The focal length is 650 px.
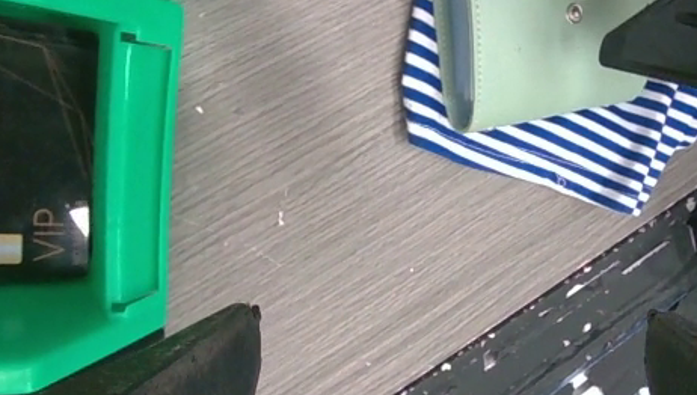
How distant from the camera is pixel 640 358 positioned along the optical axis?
38.6 cm

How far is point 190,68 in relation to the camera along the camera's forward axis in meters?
0.275

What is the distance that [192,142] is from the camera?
0.925ft

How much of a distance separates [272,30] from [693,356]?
0.718ft

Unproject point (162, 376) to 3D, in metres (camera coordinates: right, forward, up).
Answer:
(-0.028, 0.105, -0.028)

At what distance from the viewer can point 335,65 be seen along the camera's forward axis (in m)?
0.292

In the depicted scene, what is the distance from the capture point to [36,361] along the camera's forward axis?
8.16 inches

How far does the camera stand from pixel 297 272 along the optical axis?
308mm

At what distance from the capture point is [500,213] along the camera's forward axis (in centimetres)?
33.5

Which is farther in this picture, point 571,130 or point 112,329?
point 571,130

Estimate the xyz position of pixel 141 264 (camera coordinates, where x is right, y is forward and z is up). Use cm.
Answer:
(-7.3, 24.8, -2.5)

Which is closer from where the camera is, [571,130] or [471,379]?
[571,130]

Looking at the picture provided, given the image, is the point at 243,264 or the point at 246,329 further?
the point at 243,264

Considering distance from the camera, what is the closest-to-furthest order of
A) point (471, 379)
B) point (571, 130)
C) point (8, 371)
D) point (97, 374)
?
1. point (97, 374)
2. point (8, 371)
3. point (571, 130)
4. point (471, 379)

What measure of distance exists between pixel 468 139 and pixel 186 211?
0.131 metres

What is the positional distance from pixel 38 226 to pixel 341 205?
0.392ft

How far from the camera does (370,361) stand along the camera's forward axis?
0.330 meters

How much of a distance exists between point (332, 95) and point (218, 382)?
0.187 meters

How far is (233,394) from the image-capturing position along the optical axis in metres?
0.133

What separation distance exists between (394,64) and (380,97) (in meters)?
0.016

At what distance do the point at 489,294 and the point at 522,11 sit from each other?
0.148 metres

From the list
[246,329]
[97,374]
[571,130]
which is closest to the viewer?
[97,374]

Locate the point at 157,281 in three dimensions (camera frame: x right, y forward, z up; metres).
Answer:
(-0.069, 0.255, -0.032)
